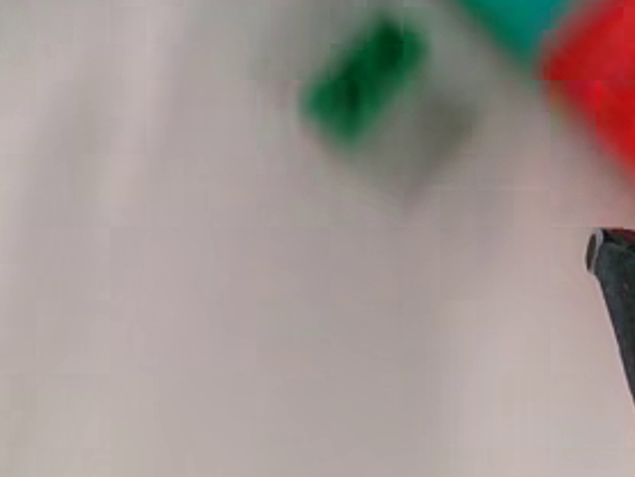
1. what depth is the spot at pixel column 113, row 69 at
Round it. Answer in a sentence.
The spot at pixel column 113, row 69 sits about 0.23 meters away.
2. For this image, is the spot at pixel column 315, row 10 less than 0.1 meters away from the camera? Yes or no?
no
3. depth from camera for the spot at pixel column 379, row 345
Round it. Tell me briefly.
Around 0.20 meters.
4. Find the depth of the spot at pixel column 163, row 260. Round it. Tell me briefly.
Roughly 0.21 meters.
